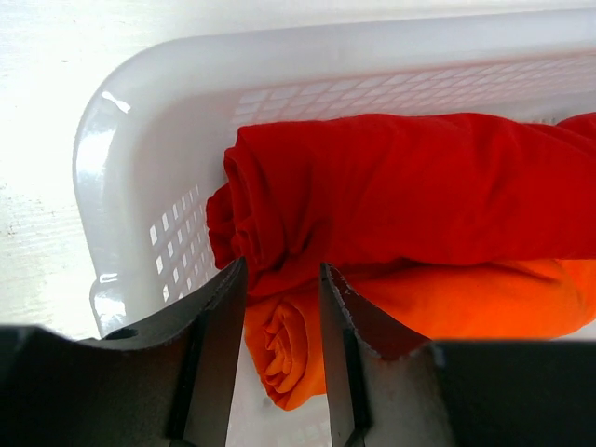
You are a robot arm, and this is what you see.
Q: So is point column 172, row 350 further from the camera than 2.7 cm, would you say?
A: Yes
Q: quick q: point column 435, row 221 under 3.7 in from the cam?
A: No
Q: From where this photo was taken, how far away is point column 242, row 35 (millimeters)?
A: Point column 242, row 35 sits about 98 mm away.
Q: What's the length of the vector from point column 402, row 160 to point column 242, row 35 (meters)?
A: Straight line: 0.091 m.
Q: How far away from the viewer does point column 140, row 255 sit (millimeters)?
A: That's 108 mm.
